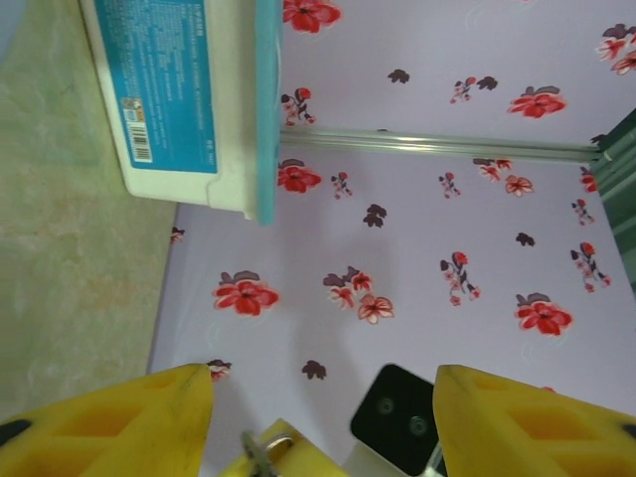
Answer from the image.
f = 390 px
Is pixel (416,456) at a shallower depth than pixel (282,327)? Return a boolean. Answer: True
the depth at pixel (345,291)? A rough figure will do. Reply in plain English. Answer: Somewhere near 75 cm.
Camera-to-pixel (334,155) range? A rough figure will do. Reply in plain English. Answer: It's 88 cm away.
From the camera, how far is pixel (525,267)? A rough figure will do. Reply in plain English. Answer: Looks like 80 cm.
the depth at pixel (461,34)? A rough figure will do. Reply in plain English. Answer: About 66 cm from the camera.
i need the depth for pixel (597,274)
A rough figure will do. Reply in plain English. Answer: 81 cm.
